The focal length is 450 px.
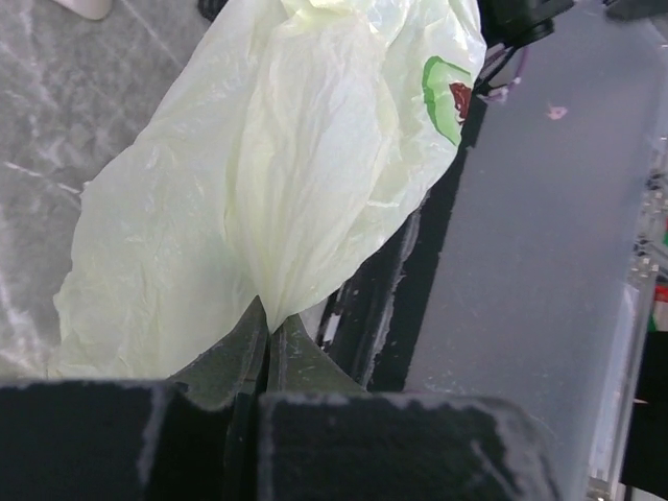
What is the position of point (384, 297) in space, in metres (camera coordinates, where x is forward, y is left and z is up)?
(0.513, -0.056, -0.053)

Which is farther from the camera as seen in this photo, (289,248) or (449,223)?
(449,223)

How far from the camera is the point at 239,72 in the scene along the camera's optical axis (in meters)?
0.180

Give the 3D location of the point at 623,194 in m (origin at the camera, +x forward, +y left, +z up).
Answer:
(0.763, -0.465, 0.090)

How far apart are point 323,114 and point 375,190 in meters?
0.031

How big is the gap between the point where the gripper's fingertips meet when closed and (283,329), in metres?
0.039

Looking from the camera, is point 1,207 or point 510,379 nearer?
point 1,207

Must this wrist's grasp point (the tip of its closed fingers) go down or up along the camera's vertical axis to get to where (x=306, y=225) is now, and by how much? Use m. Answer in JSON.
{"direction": "up", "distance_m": 0.026}

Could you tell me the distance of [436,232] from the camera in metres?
0.554

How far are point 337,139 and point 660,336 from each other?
3.687 ft

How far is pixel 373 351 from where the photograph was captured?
1.648 ft

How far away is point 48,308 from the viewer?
13.60 inches

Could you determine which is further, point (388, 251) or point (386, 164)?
point (388, 251)

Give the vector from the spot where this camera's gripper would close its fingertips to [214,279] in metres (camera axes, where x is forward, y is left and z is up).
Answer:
(0.013, 0.025, 0.008)

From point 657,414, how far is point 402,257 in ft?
2.581

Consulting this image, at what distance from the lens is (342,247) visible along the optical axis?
0.138 metres

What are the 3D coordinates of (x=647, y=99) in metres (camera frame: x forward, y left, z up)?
(0.806, -0.530, 0.256)

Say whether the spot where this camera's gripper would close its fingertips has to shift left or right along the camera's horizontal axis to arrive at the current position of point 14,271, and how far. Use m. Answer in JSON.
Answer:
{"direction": "left", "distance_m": 0.236}

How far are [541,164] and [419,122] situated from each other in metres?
0.544

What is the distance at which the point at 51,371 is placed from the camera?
34.0 cm

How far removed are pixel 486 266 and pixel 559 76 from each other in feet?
1.045

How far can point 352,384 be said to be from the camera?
0.254ft

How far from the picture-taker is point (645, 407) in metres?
0.975

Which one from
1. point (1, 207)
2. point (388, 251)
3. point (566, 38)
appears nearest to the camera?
point (1, 207)

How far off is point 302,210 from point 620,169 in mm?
788

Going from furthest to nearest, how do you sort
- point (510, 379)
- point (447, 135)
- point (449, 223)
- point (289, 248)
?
point (510, 379), point (449, 223), point (447, 135), point (289, 248)

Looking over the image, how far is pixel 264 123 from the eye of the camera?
0.529 ft
